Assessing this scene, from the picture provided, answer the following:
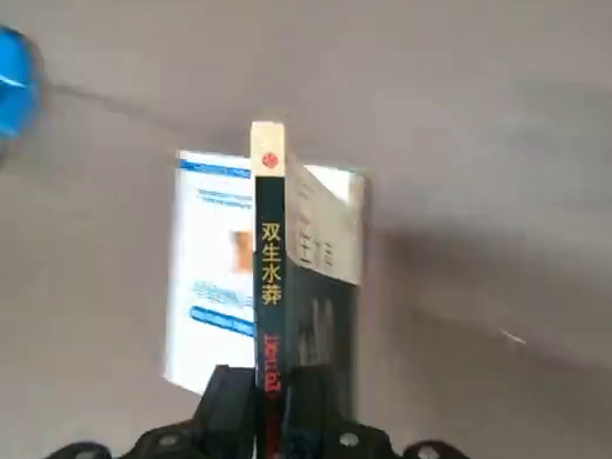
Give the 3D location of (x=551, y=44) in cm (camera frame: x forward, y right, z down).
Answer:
(34.7, 18.5, -14.0)

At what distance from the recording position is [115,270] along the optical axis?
21.75 inches

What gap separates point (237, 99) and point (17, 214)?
0.39 m

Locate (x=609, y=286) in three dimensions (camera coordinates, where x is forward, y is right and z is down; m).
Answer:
(0.339, 0.228, 0.043)

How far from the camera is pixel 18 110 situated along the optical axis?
1.952 feet

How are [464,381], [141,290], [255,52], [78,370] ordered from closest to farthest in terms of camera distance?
[464,381], [255,52], [141,290], [78,370]

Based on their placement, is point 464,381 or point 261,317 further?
point 464,381

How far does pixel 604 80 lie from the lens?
0.33m

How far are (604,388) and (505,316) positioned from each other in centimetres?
8.8

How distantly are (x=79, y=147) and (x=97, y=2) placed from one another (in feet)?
0.56

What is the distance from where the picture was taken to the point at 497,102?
365 millimetres

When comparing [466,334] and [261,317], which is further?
[466,334]

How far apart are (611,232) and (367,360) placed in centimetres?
22.5

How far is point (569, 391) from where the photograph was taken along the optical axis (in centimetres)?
35.4

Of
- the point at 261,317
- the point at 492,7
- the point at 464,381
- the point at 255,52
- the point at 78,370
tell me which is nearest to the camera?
the point at 261,317

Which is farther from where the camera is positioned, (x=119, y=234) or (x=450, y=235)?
(x=119, y=234)

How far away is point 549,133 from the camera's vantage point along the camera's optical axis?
35.1 cm

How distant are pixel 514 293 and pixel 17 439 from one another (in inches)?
28.37

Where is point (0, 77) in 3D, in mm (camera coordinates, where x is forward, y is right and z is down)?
(586, -393, -196)

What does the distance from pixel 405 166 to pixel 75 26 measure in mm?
441

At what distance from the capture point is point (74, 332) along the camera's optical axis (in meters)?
0.59

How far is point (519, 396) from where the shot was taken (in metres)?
0.37

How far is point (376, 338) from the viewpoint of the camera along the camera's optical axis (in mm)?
419
